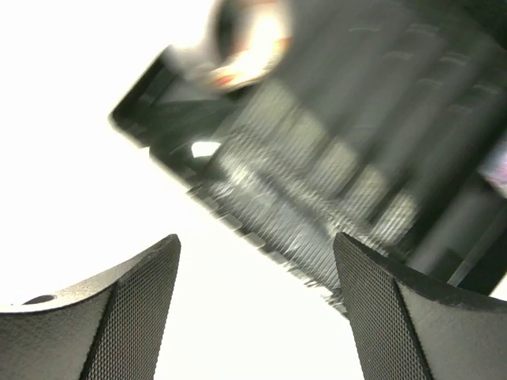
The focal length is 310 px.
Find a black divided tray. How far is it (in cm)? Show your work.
Position in the image: (363, 140)
Edges: (153, 156), (486, 156)
Size in pixels = 486 − 153 = 333 px
Physical size ≈ 34.2 cm
Depth = focal length × physical size / size in pixels = 310 × 34.2 / 333 = 31.8 cm
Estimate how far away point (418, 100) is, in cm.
32.2
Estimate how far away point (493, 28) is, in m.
0.32
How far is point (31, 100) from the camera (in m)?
0.30
